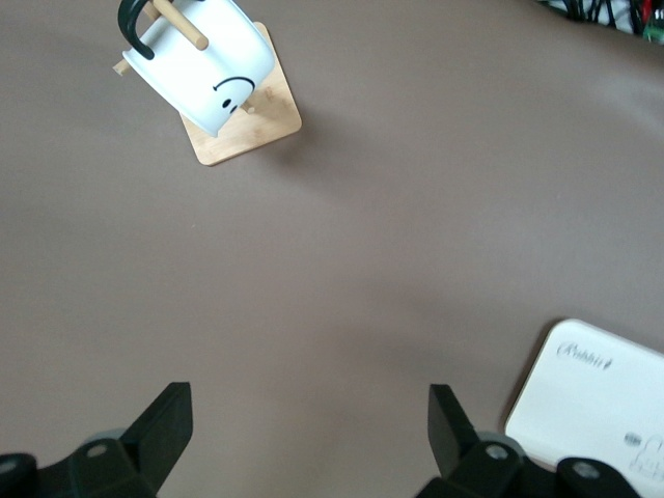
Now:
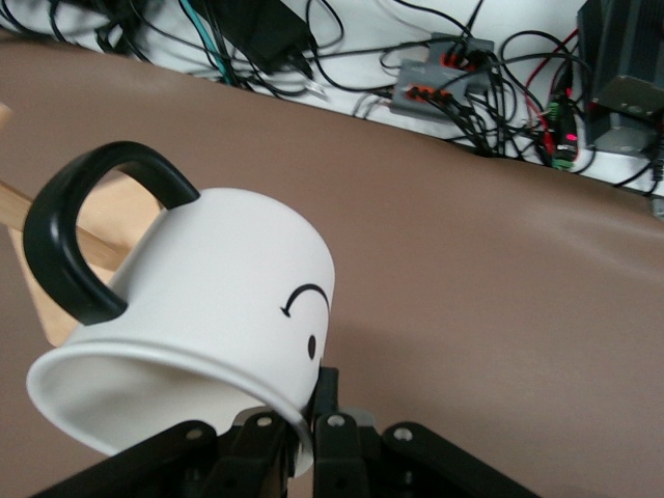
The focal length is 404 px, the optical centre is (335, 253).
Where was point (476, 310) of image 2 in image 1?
[532, 167]
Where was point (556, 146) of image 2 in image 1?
[653, 13]
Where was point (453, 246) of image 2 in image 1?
[524, 109]
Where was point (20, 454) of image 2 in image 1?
[185, 234]
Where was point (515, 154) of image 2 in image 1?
[607, 19]
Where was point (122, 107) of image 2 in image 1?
out of view
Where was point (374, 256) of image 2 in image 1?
[452, 112]
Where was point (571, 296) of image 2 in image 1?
[619, 164]
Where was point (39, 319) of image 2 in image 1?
[188, 140]
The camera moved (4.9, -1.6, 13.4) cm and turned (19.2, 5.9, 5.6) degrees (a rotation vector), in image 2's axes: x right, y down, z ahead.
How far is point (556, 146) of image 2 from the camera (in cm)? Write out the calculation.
Same point in image 1: (653, 13)
Lens distortion: small
Corrected for the turn = (653, 13) rotated by (-19.2, -5.9, -5.6) degrees = (542, 158)
Shift in x = 542 - 556 = -14 px
Pixels from centre = 542 - 335 = 207 px
Depth = (focal length * move right - pixels from centre * move ahead) / shift = (404 * 4.9 - 207 * 13.4) / (-14) = (1979.6 - 2773.8) / (-14) = -794.2 / (-14) = 56.7 cm
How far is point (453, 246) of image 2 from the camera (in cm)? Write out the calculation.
Same point in image 1: (524, 109)
Lens distortion: small
Corrected for the turn = (524, 109) rotated by (-19.2, -5.9, -5.6) degrees = (458, 239)
Shift in y = 239 - 246 = -7 px, too small to triangulate
Depth by eye: about 51.6 cm
